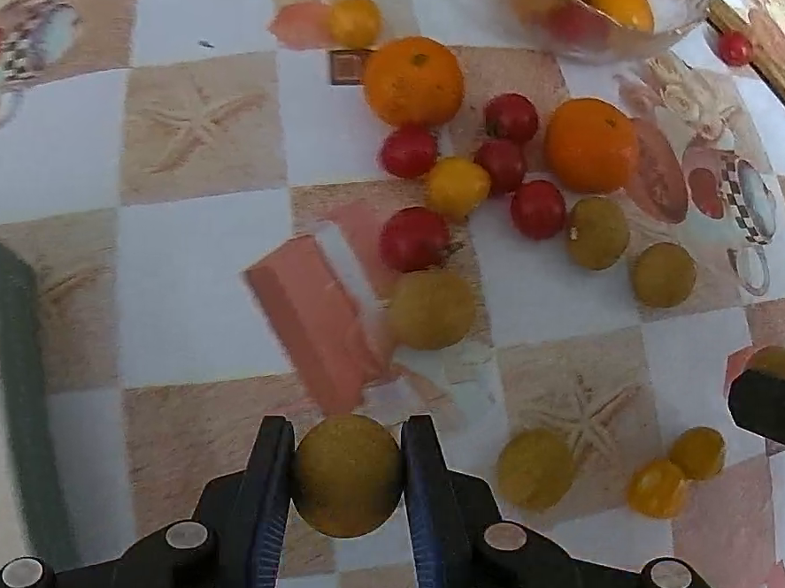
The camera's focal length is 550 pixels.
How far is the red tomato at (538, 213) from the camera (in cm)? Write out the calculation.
True size ≈ 2.1 cm
Endpoints: (538, 179), (538, 240)
Size in the image = 240 − 179 = 61 px
Distance = focal length × true size / size in the image = 550 × 2.1 / 61 = 18.9 cm
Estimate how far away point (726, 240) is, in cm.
20.7
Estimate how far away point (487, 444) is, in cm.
17.4
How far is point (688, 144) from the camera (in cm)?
22.0
